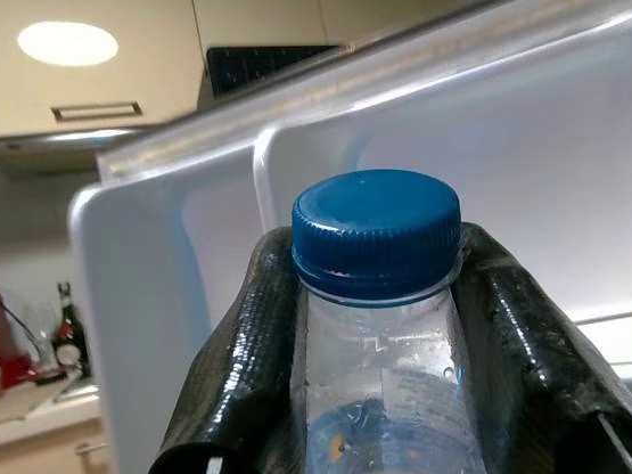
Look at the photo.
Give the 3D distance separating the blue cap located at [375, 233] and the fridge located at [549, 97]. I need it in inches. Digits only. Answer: 7.9
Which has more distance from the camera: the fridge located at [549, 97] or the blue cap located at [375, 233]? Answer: fridge
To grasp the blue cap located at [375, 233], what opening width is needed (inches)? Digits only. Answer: 1.0
